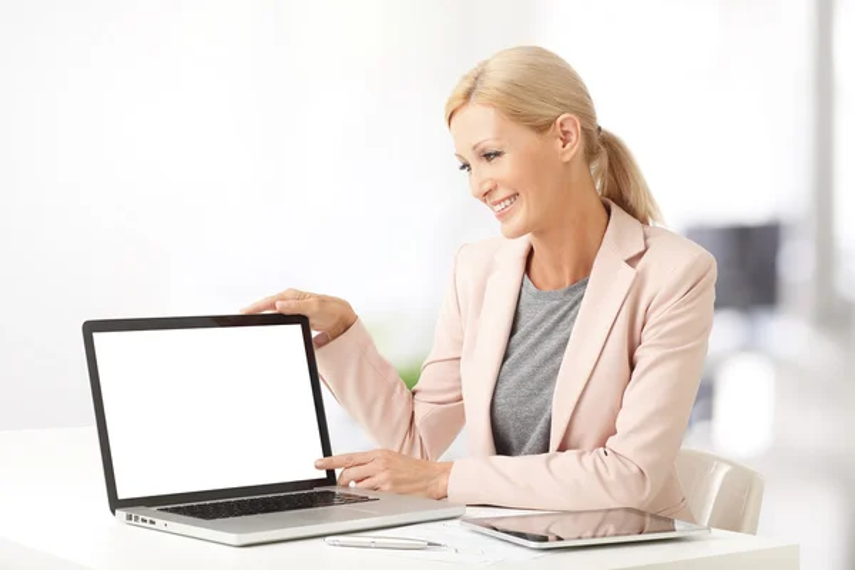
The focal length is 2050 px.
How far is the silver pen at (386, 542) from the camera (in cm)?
254.8
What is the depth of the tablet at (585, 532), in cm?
263.1
